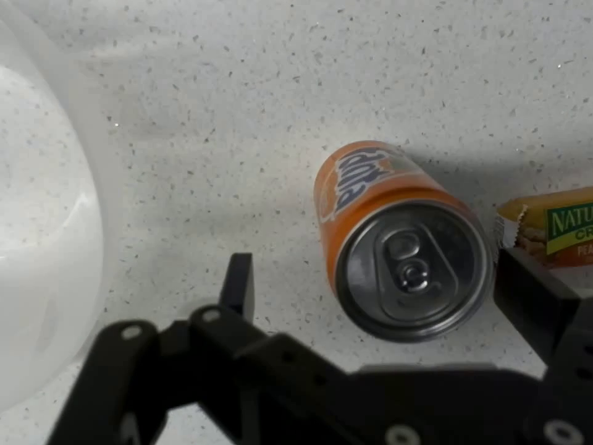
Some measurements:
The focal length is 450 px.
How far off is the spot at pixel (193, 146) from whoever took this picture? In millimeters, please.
243 mm

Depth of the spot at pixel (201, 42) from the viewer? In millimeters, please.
226 mm

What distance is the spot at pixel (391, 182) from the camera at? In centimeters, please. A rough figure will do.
16 cm

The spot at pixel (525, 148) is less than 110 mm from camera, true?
no

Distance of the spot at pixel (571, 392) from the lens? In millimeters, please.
80 mm

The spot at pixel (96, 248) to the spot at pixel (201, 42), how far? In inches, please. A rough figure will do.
5 in

